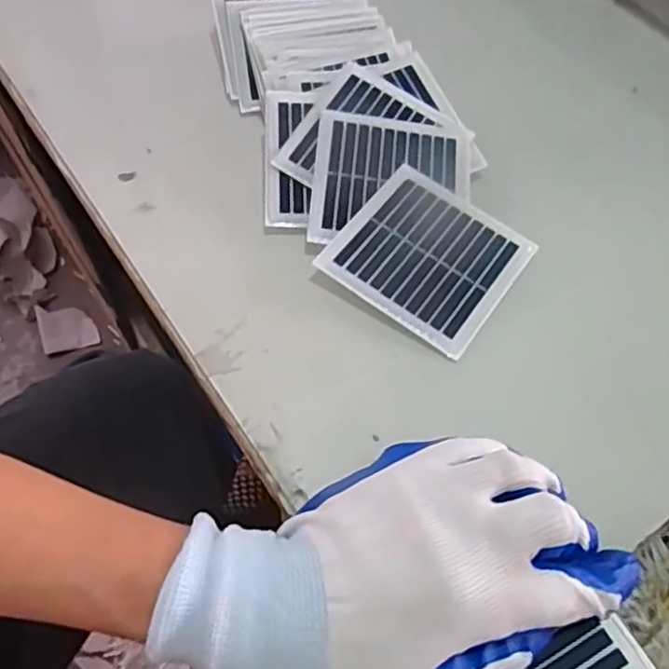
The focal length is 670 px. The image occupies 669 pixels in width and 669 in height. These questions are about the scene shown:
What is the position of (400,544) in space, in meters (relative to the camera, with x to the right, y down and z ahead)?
(0.024, 0.077, 0.244)

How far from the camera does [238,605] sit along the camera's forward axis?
0.786ft

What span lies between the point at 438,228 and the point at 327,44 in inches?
6.51

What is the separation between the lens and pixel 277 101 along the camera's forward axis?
42.3 centimetres

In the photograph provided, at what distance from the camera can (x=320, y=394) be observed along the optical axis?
34.0 centimetres

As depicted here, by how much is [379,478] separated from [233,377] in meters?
0.104

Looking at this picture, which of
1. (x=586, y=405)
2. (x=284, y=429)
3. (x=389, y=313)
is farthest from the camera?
(x=586, y=405)

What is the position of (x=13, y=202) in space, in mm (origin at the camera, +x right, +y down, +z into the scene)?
(-720, -296, 1491)

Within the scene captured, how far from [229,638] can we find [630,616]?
0.661 meters

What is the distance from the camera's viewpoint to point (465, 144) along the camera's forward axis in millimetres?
424

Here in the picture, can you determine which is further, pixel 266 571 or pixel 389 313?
pixel 389 313

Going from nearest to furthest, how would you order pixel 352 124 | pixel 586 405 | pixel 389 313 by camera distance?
pixel 389 313 → pixel 352 124 → pixel 586 405

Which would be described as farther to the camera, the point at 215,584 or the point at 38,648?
the point at 38,648

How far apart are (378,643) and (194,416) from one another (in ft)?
0.748

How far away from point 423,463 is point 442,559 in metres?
0.046

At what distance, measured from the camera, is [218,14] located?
49.2 centimetres

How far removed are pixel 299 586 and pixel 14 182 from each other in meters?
1.517

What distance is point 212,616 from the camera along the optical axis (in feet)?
0.776

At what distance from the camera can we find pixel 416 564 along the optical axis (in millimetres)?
237

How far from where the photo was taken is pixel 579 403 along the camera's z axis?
0.579 meters

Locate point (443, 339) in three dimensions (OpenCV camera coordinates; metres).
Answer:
(0.059, 0.003, 0.356)

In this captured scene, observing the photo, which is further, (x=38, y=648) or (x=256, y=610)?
(x=38, y=648)

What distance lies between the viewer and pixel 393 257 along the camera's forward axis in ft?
1.238
